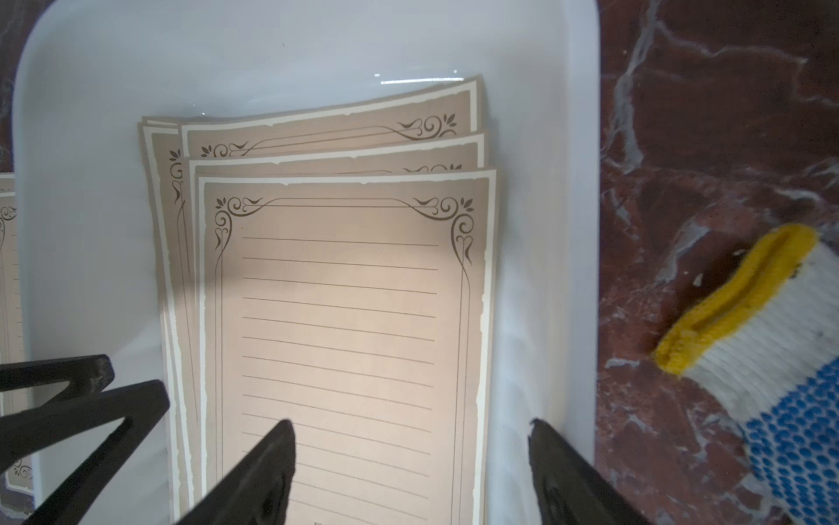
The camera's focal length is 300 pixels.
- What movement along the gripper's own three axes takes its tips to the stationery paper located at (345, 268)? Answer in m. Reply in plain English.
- 0.039 m to the left, 0.009 m up and 0.090 m forward from the fingertips.
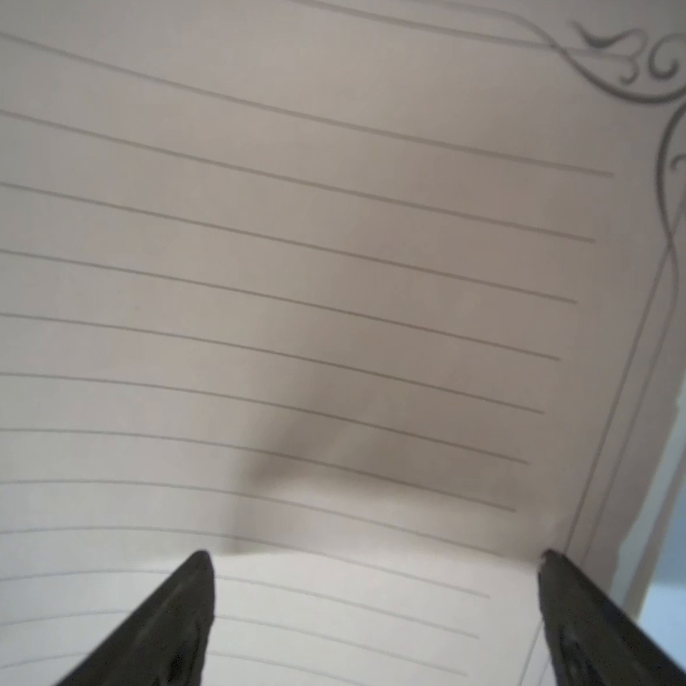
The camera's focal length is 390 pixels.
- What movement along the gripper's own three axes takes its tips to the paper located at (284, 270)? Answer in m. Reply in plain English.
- 0.021 m to the left, 0.062 m up and 0.023 m forward from the fingertips.
